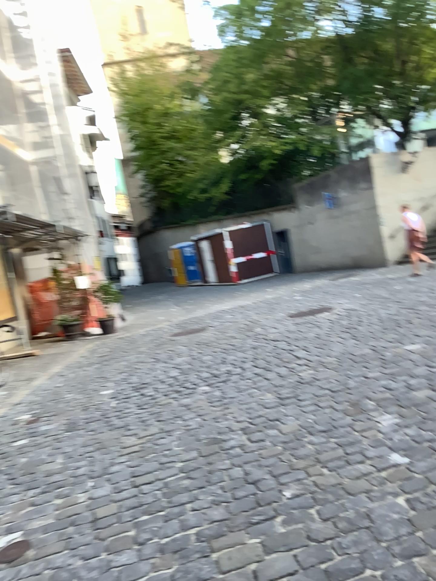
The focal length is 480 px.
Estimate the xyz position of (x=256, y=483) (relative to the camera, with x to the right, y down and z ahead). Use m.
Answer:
(0.22, 1.08, 2.61)

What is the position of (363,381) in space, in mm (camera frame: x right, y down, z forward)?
(1163, 772, 3830)

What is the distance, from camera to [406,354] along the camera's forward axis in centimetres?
424

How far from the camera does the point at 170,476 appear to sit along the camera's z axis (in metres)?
2.94

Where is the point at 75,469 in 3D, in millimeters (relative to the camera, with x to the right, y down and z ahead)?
(-989, 1293, 3357)

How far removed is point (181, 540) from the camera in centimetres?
226

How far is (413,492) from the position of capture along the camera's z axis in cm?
221

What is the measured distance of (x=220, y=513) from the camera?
2.41m

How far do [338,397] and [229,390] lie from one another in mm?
1117

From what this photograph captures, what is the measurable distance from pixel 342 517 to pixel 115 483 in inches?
58.5

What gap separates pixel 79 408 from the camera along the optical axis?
4.83 meters

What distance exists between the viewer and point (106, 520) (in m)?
2.61

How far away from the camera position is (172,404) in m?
4.33

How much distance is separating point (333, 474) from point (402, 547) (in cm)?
65

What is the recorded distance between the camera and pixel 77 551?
7.83ft
